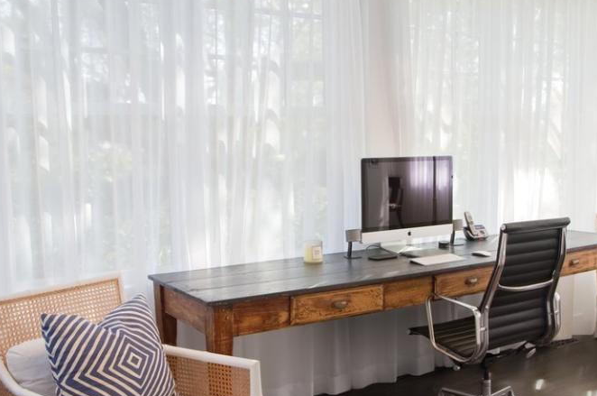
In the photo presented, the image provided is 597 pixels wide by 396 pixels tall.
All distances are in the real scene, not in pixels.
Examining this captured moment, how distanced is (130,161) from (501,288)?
1.71 meters

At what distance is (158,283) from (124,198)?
41 cm

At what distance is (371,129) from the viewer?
353cm

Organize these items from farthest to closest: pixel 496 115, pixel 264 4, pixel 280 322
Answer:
pixel 496 115 > pixel 264 4 > pixel 280 322

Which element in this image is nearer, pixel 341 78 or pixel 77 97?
pixel 77 97

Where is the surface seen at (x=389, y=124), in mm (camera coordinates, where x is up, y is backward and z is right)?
(419, -3578, 515)

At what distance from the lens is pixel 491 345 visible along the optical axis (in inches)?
103

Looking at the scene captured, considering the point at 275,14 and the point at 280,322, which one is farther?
the point at 275,14

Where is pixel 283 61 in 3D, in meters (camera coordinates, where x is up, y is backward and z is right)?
(0.69, -3.21, -0.07)

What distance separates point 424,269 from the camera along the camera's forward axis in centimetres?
292

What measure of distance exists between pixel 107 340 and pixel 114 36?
54.6 inches

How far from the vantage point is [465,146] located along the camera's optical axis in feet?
12.6

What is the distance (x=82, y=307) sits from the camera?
7.99 ft

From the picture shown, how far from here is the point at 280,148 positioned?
10.6 ft

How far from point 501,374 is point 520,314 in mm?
1014

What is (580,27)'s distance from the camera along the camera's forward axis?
4314 mm

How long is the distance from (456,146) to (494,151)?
0.30 metres

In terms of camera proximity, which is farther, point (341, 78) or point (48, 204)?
point (341, 78)

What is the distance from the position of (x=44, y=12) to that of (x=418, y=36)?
6.49 feet

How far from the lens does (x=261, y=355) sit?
127 inches

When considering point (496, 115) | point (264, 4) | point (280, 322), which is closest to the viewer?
point (280, 322)

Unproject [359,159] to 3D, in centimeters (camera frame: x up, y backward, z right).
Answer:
(21, -346, 33)

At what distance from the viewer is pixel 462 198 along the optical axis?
3856mm
